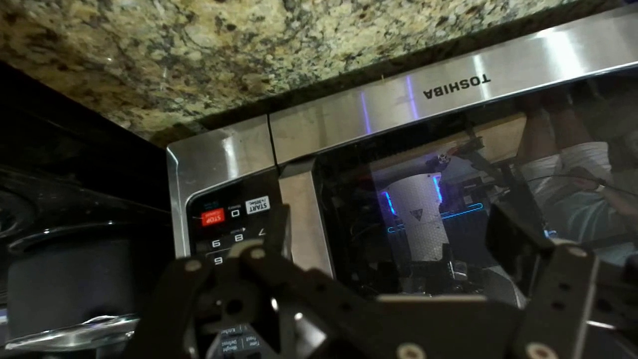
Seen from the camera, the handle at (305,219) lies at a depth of 245 millimetres.
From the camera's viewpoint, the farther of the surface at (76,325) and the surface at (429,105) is the surface at (76,325).
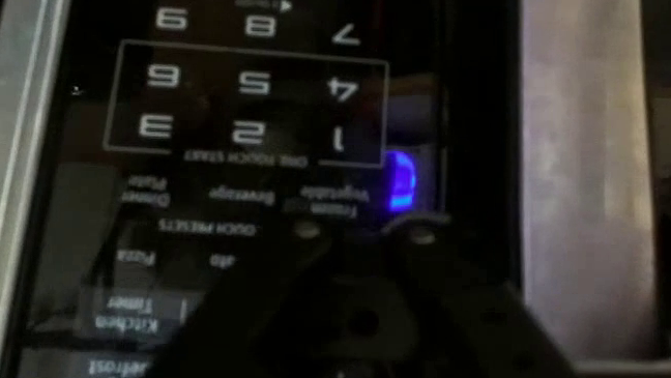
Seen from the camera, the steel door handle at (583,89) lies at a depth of 135 millimetres.
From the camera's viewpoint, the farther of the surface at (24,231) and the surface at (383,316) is the surface at (24,231).
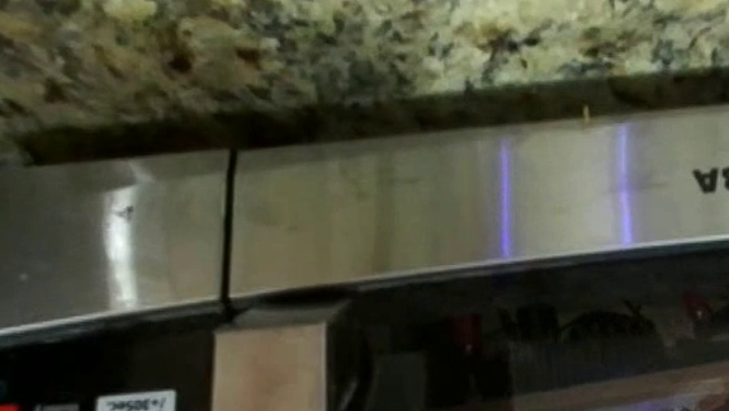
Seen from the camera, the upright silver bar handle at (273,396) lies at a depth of 198 millimetres.
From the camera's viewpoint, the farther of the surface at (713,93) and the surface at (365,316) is the surface at (713,93).
